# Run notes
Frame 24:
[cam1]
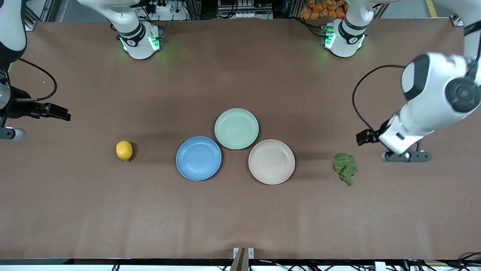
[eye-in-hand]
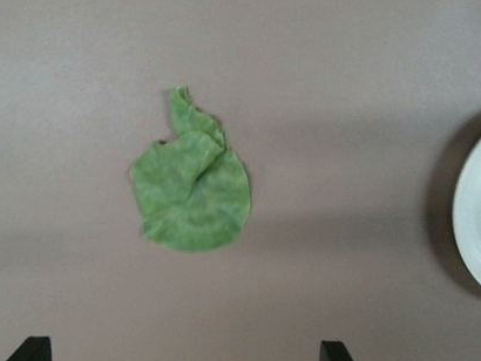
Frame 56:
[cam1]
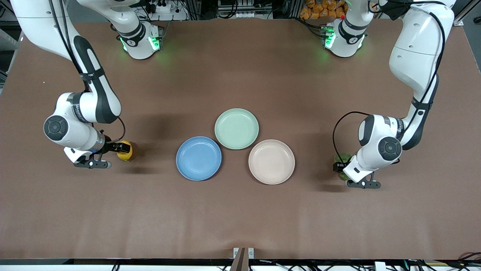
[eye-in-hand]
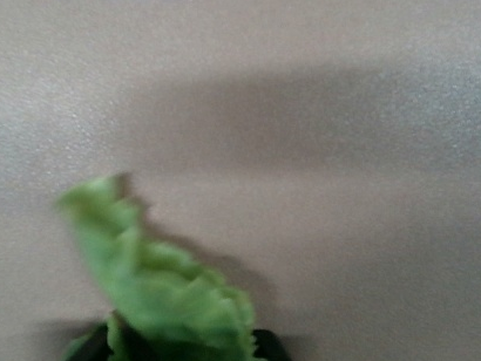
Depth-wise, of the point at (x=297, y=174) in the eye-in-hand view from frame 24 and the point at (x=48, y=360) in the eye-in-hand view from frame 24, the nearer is the point at (x=48, y=360) in the eye-in-hand view from frame 24.
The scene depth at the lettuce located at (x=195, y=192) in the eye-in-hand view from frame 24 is 40.1 cm.
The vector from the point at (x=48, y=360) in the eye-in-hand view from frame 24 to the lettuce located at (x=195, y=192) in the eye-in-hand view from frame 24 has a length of 25.9 cm.
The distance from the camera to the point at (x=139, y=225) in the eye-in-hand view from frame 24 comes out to 40.8 cm.
